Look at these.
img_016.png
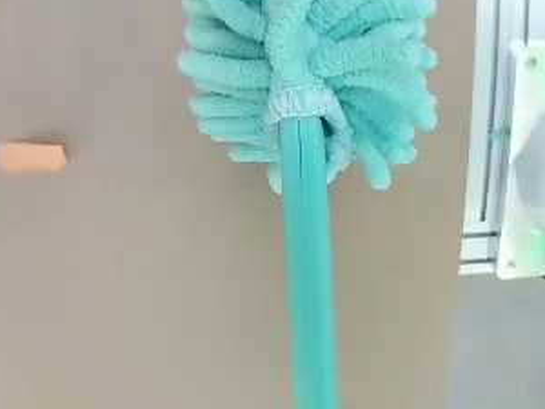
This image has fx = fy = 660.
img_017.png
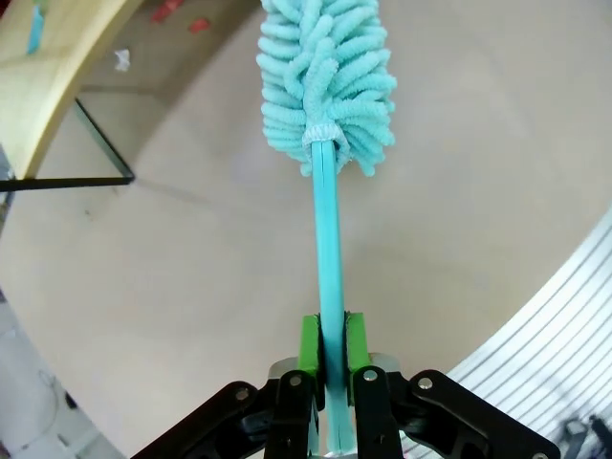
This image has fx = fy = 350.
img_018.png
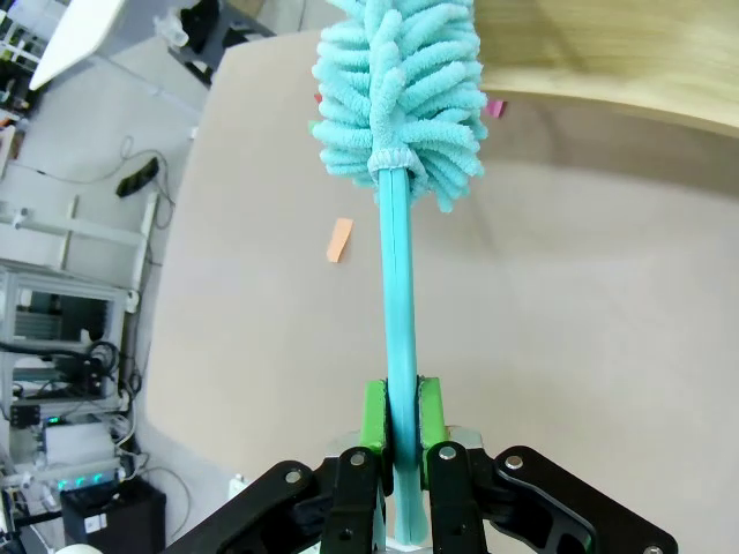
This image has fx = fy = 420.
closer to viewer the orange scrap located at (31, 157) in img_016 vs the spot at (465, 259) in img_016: The orange scrap located at (31, 157) in img_016.
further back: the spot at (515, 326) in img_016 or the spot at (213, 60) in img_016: The spot at (515, 326) in img_016.
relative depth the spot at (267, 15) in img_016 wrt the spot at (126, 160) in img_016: -30.6 cm.
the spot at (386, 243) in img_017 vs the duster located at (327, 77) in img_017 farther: The spot at (386, 243) in img_017.
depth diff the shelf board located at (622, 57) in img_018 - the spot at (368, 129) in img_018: 7.3 cm.
